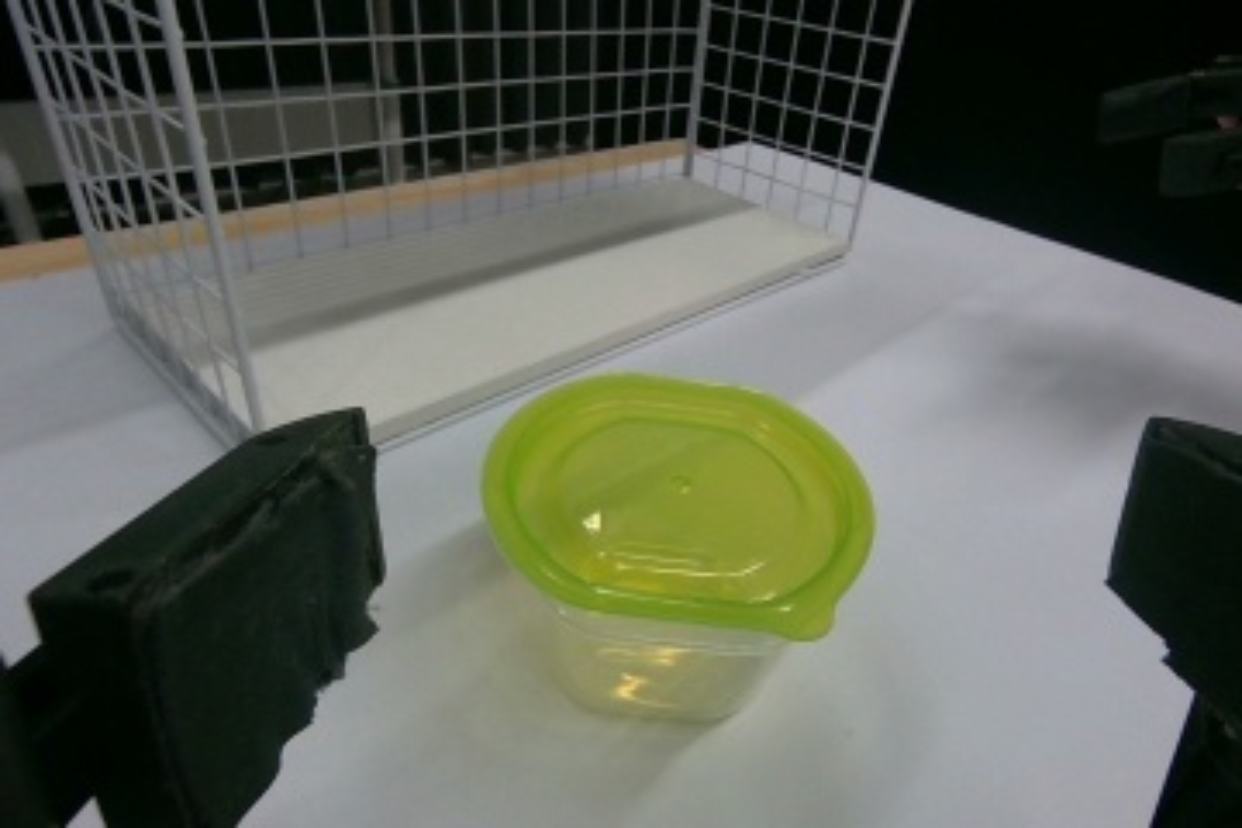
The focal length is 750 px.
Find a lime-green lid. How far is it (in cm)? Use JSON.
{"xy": [677, 508], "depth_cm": 19.9}
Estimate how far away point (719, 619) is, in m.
0.165
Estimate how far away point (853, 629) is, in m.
0.250
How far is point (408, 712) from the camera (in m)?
0.205
